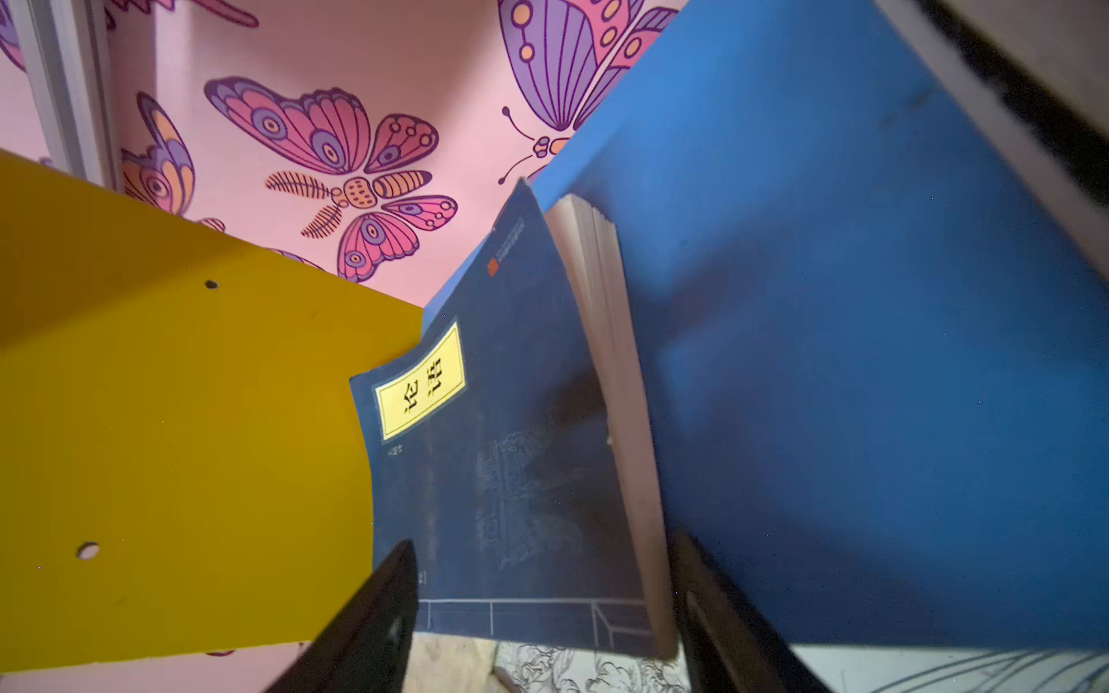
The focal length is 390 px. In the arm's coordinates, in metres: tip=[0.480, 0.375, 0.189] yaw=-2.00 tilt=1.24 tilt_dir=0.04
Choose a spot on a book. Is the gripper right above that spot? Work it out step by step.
Book: pixel (506, 427)
Going straight down, the gripper lands at: (589, 562)
Offset right in the image: about -0.030 m
Offset up in the image: about 0.041 m
Image right, in the arm's axes = (cos(yaw), sin(yaw)) = (cos(-2.00), sin(-2.00)) = (-0.416, -0.909)
Image up, in the arm's axes = (-sin(yaw), cos(yaw)) = (0.909, -0.416)
Move = offset right * image right + offset up * image up = -0.030 * (-0.416, -0.909) + 0.041 * (0.909, -0.416) = (0.050, 0.010) m
Target = tip + move = (0.480, 0.375) + (0.050, 0.010) = (0.530, 0.385) m
Length of the move = sqrt(0.050^2 + 0.010^2) = 0.051 m
Lined up (within 0.02 m)? 0.051 >= 0.02, so no
